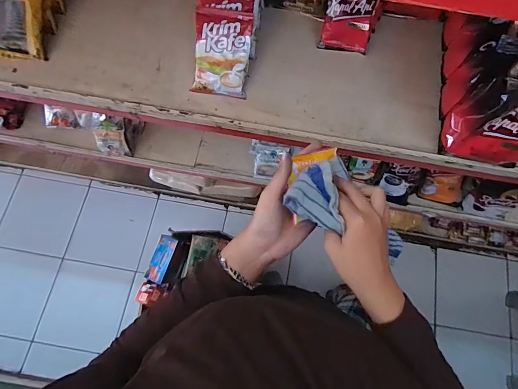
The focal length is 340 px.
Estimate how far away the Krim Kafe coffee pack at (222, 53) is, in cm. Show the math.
Edges: (224, 10), (224, 96)
Physical size: about 15.4 cm
Size in pixels = 96 - 10 = 86 px
Distance from the camera = focal length * physical size / size in pixels = 340 * 15.4 / 86 = 60.9 cm
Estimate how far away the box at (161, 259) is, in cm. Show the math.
Edges: (170, 234), (152, 282)
Physical size: about 15.1 cm
Size in pixels = sqrt((170 - 152)^2 + (282 - 234)^2) = 51 px
Distance from the camera = focal length * physical size / size in pixels = 340 * 15.1 / 51 = 100.7 cm
